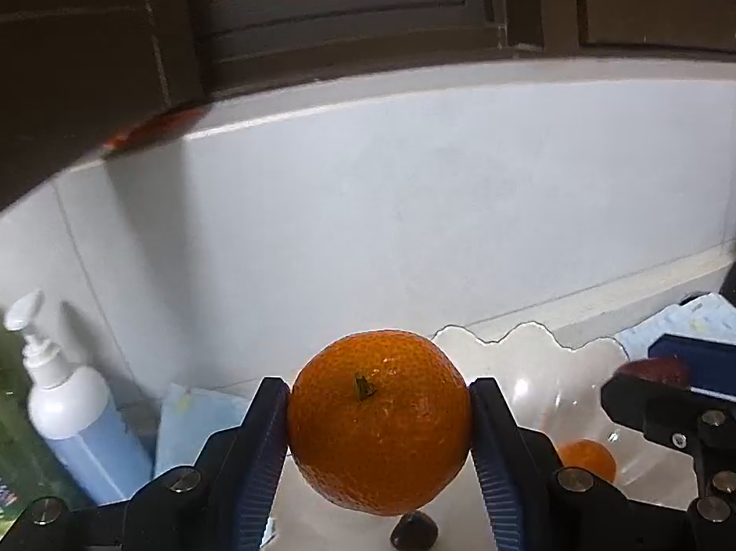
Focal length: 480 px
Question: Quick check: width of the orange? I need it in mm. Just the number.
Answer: 41

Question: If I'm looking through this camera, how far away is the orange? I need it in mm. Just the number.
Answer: 95

